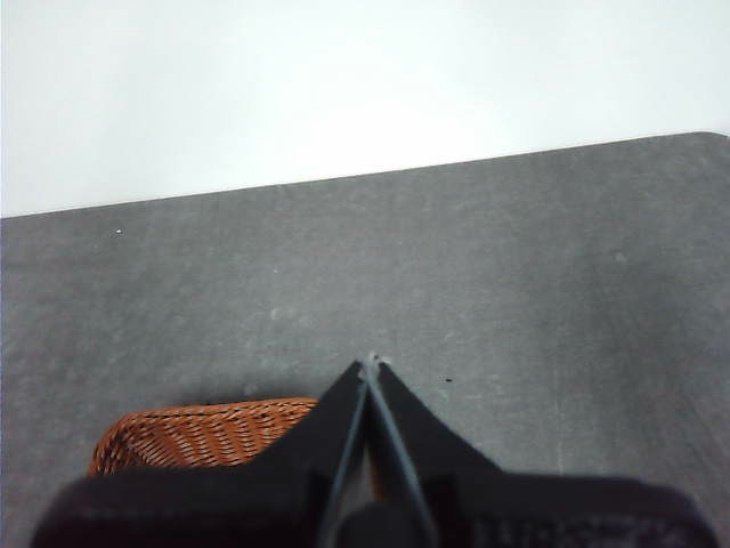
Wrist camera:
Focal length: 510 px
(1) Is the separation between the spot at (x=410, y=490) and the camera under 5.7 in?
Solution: yes
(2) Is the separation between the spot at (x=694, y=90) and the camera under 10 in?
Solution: no
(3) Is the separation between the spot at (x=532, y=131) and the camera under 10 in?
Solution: no
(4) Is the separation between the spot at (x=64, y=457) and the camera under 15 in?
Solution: no
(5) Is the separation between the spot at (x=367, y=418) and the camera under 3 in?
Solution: no
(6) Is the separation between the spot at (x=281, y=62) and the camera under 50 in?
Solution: yes
